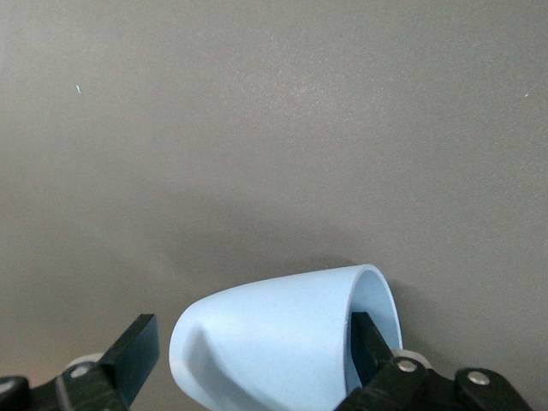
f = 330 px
**Find the depth of the cup at (x=274, y=342). Tell me briefly.**
That's 132 mm.

**I'm trying to figure out how much farther back the point at (x=114, y=81) is than the point at (x=229, y=211). Any idea? Tell me briefly.**
The gap is 53 mm.

**does the point at (x=285, y=176) sit closer to the lens than the point at (x=100, y=229) does
Reply YES or NO.**
YES

**Depth reading at the point at (x=116, y=384)? Tell me briefly.**
The camera is 113 mm from the point at (x=116, y=384).

**how far away is the point at (x=144, y=59) from the cup at (x=274, y=342)
Tell me briefly.**
It's about 241 mm.

**What's the distance from my viewpoint to the point at (x=288, y=161)? Tell me briefly.**
Roughly 206 mm.

**What's the camera's distance to the point at (x=144, y=59)? Tell me briefly.**
Roughly 263 mm.

